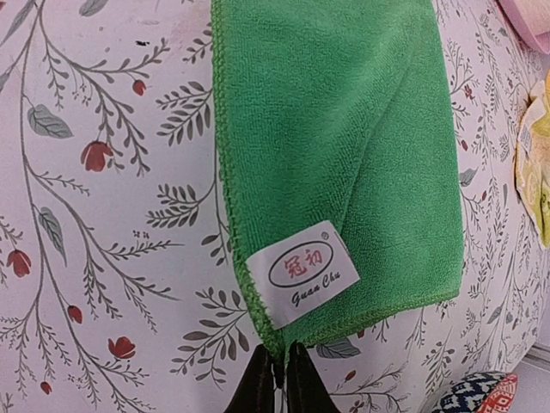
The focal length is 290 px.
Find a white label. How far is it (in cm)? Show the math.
Pixel: (304, 270)
Endpoints: (259, 294), (347, 252)
Size in the image = sqrt((347 - 259)^2 + (294 - 252)^2) = 98 px
Actual size ≈ 4.2 cm
Distance = focal length * actual size / size in the image = 290 * 4.2 / 98 = 12.4 cm
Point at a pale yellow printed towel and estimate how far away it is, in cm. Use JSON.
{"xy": [526, 146], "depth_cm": 22.7}
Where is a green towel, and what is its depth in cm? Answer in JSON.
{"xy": [335, 132], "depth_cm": 13.0}
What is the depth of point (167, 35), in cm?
10.5
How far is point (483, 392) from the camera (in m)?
0.14
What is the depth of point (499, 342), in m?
0.25
